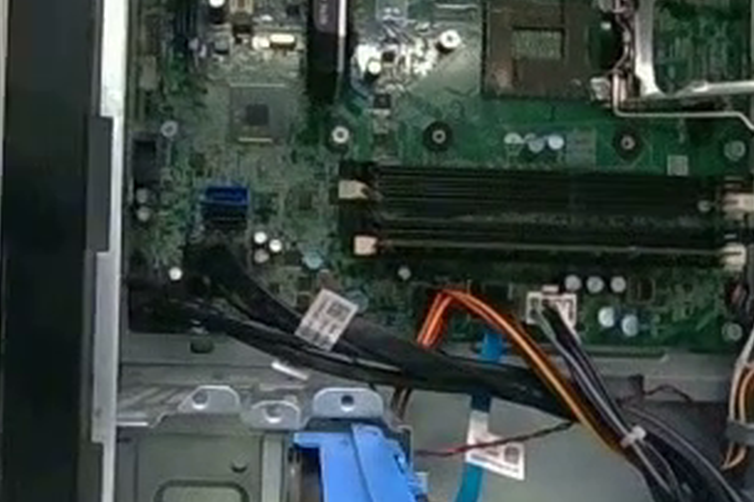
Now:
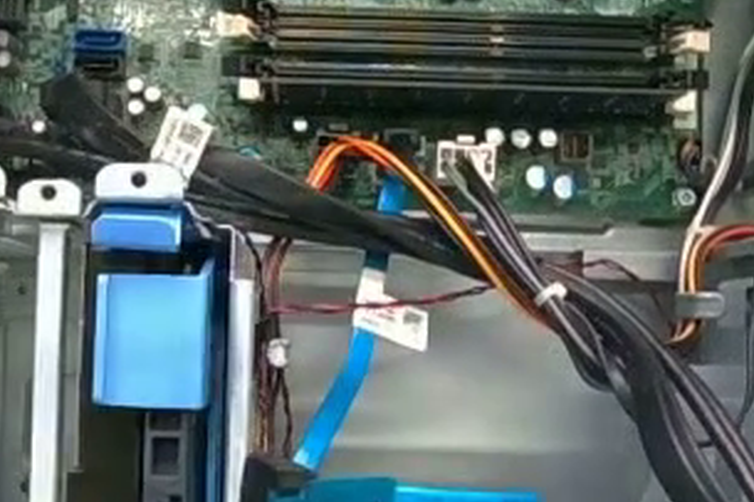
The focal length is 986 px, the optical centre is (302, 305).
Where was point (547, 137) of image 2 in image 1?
[617, 283]
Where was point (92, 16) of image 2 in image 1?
[217, 171]
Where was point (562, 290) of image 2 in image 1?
[642, 433]
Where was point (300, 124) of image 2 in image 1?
[404, 272]
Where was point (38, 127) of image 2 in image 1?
[175, 275]
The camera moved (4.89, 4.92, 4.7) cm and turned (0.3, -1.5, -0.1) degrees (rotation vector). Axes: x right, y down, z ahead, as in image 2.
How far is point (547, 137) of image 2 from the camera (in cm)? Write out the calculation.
Match in image 1: (617, 283)
Lens distortion: small
Corrected for the turn = (617, 283) rotated by (-0.3, 1.5, 0.1) degrees = (646, 289)
Shift in y = 289 - 137 = 152 px
Pixels from centre = 289 - 305 = -16 px
Depth = (focal length * move down - pixels from centre * move ahead) / shift = (986 * 4.92 - (-16) * 4.7) / 152 = (4851.12 - (-75.2)) / 152 = 4926.32 / 152 = 32.4 cm
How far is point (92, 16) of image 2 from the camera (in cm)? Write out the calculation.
Match in image 1: (217, 171)
Lens distortion: small
Corrected for the turn = (217, 171) rotated by (-0.3, 1.5, 0.1) degrees = (243, 176)
Shift in y = 176 - 16 = 160 px
Pixels from centre = 176 - 305 = -129 px
Depth = (focal length * move down - pixels from centre * move ahead) / shift = (986 * 4.92 - (-129) * 4.7) / 160 = (4851.12 - (-606.3)) / 160 = 5457.42 / 160 = 34.1 cm
